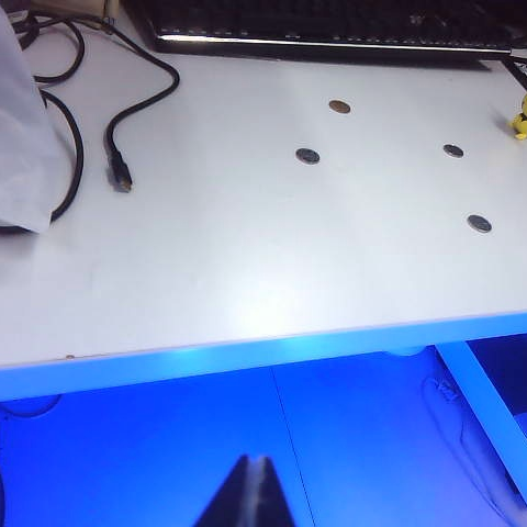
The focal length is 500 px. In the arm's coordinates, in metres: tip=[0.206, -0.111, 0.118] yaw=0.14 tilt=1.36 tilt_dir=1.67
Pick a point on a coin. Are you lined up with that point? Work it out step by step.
Coin: at (338, 107)
Going straight down, the gripper lands: below the image
Error right in the image ≈ 0.058 m
Error up in the image ≈ 0.394 m
Image right, in the arm's axes = (cos(yaw), sin(yaw)) = (cos(0.14), sin(0.14)) = (0.990, 0.140)
Image up, in the arm's axes = (-sin(yaw), cos(yaw)) = (-0.140, 0.990)
Move = error right × image right + error up × image up = 0.058 × (0.990, 0.140) + 0.394 × (-0.140, 0.990) = (0.002, 0.398) m
Goal = tip + move = (0.206, -0.111) + (0.002, 0.398) = (0.208, 0.287) m
Distance to move = √(0.002² + 0.398²) = 0.398 m
Lined up (within 0.02 m)? 0.398 ≥ 0.02, so no
